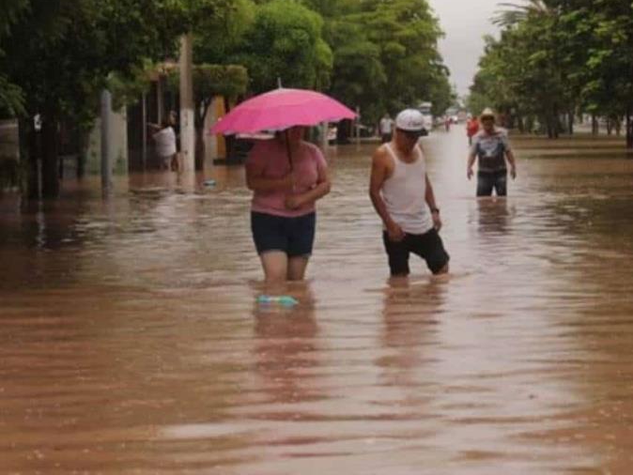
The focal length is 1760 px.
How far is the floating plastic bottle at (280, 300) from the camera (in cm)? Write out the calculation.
Opposite edges: (256, 298), (298, 302)
Actual size ≈ 30.3 cm
Size in pixels = √((298 − 256)² + (302 − 298)²) = 42 px
Distance from the camera = focal length × actual size / size in pixels = 1760 × 30.3 / 42 = 1269.7 cm
